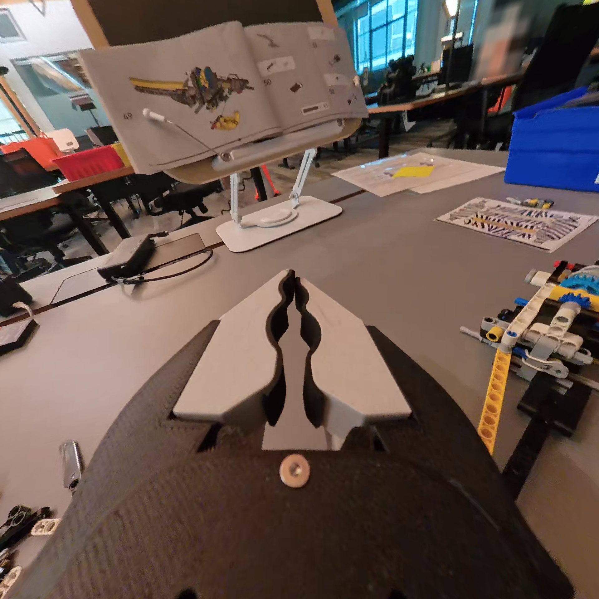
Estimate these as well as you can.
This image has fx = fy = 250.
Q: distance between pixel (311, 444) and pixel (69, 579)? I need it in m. 0.147 meters.
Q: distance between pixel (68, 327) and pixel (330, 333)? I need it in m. 0.404 meters.
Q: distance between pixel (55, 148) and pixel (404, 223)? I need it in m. 4.165 meters.
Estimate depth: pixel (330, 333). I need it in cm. 9.1 centimeters.
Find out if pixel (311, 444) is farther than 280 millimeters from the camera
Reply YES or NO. NO.
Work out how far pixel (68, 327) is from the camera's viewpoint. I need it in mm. 336 millimeters.
